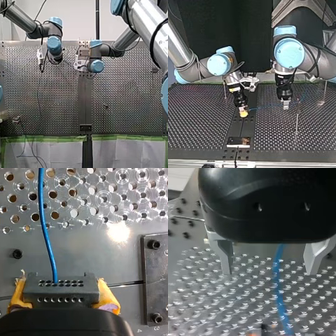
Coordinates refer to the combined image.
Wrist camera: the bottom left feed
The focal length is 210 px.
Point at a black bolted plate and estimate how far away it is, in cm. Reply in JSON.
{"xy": [166, 276], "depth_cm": 22.4}
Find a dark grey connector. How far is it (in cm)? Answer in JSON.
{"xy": [62, 285], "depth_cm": 12.0}
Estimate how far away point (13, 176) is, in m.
0.20
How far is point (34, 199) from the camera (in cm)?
21.0
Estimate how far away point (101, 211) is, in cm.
21.4
